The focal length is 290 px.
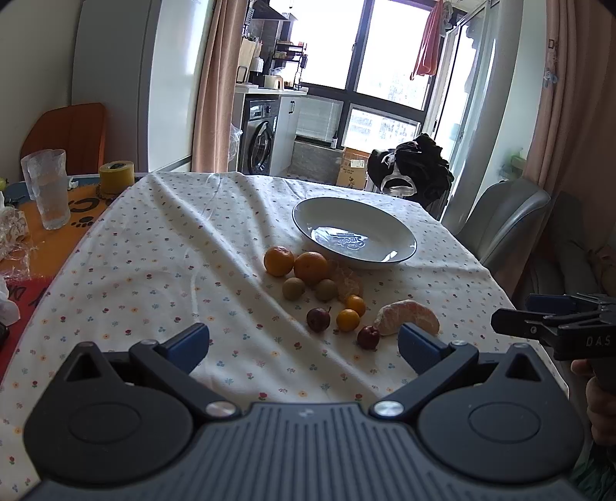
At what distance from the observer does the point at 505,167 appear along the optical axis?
119.4 cm

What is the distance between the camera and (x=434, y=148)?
128.3 cm

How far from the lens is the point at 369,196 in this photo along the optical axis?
0.70 m

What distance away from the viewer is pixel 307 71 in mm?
2603

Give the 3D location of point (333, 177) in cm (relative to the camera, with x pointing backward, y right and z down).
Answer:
(-296.1, 30.5, -83.6)

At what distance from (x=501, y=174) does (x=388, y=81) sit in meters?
1.82

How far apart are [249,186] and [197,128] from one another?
2.788ft

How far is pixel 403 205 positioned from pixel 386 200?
0.05 meters

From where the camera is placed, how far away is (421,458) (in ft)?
0.14

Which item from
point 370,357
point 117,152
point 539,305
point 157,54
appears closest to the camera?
point 539,305

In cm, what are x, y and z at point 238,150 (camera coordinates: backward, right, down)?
(-166.1, -41.2, -65.5)

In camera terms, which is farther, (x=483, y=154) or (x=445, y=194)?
(x=445, y=194)

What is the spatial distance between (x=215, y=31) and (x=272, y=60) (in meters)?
1.82

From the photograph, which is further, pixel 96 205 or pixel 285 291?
pixel 96 205

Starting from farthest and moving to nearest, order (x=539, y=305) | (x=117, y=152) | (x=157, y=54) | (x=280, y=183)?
(x=117, y=152) → (x=157, y=54) → (x=280, y=183) → (x=539, y=305)

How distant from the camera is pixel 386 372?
0.27 metres

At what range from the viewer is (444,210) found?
4.798 feet

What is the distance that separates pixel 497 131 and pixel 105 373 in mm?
1601

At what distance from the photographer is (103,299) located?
10.69 inches

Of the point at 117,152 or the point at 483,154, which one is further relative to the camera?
the point at 483,154

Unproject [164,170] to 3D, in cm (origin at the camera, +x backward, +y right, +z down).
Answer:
(-108.0, -59.5, -36.8)

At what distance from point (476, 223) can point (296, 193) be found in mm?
1095

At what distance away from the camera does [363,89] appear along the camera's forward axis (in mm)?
2548
